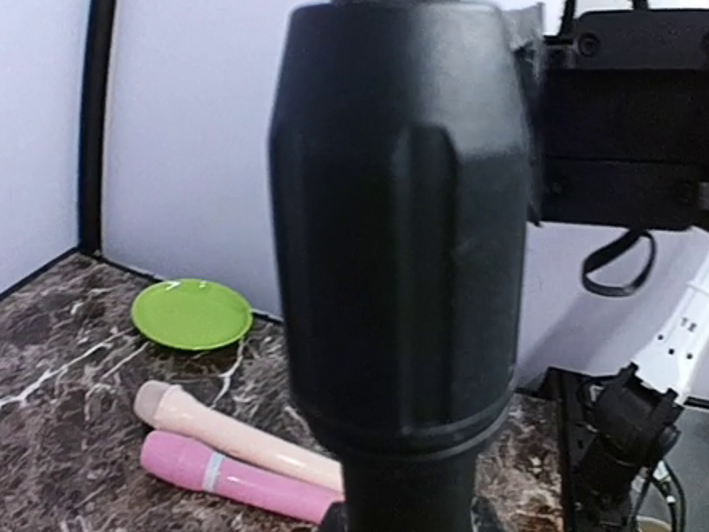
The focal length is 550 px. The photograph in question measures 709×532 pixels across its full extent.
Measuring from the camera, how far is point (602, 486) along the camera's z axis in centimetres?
49.4

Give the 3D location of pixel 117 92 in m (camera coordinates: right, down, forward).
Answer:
(-0.348, -0.245, 0.721)

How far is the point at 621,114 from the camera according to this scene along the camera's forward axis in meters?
0.150

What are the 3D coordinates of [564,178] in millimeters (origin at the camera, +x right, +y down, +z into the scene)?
(65, -27, 161)

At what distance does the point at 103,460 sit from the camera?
45.4 centimetres

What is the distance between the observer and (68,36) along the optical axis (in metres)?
0.633

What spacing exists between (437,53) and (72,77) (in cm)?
79.2

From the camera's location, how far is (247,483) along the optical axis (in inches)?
17.27

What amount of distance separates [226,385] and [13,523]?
0.912ft

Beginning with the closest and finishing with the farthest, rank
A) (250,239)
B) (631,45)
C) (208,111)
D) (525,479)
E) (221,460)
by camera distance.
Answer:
(631,45)
(221,460)
(525,479)
(208,111)
(250,239)

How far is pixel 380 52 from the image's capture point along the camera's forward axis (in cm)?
4.3

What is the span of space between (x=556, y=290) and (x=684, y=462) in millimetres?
285

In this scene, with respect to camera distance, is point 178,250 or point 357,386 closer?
point 357,386

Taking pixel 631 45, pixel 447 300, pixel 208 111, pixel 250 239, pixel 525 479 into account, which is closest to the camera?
pixel 447 300

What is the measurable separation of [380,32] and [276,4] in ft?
2.150

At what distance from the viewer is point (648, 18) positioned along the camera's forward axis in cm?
13.6

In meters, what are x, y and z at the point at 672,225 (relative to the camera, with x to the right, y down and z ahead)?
(0.093, -0.011, 0.142)

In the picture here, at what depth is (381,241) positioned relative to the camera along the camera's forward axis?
0.155 feet

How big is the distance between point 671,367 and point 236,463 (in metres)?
0.400

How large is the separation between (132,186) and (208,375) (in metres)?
0.344

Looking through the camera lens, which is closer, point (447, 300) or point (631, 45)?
point (447, 300)

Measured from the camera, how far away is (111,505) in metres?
0.415
